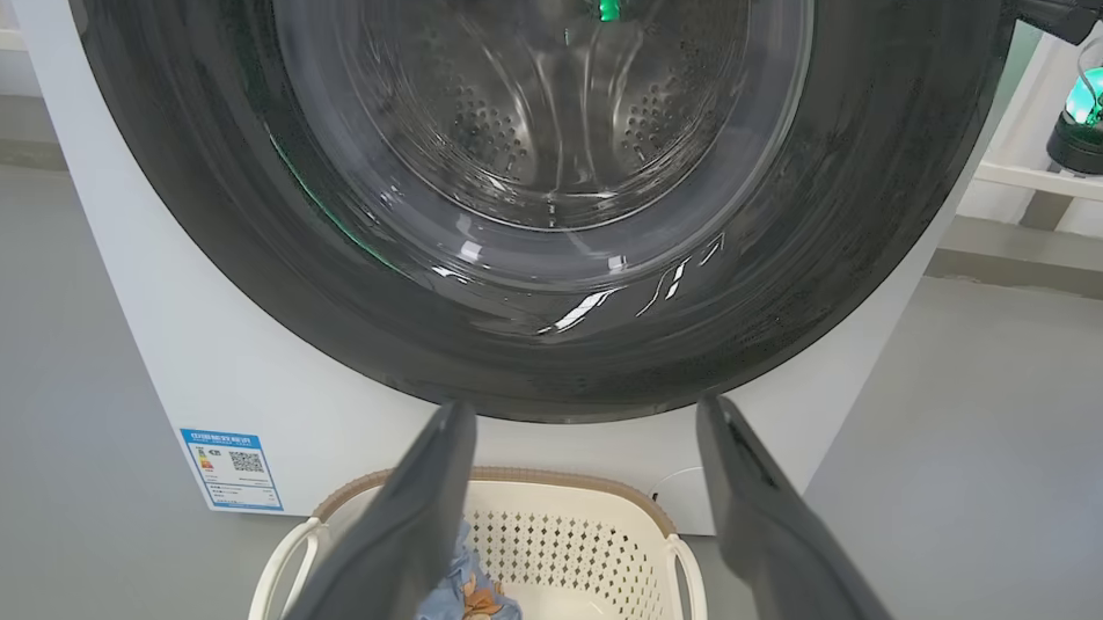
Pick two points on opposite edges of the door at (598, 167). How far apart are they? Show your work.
True size ≈ 44.7 cm
Endpoints: (140, 167), (961, 167)
Size in the image = 961 - 140 = 821 px
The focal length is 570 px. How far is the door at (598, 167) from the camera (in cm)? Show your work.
Distance = focal length × true size / size in the image = 570 × 44.7 / 821 = 31.0 cm
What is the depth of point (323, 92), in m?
0.331
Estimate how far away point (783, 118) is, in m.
0.329
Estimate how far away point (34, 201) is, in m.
0.938
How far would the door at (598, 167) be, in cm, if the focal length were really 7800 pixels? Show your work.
Distance = focal length × true size / size in the image = 7800 × 44.7 / 821 = 424.7 cm
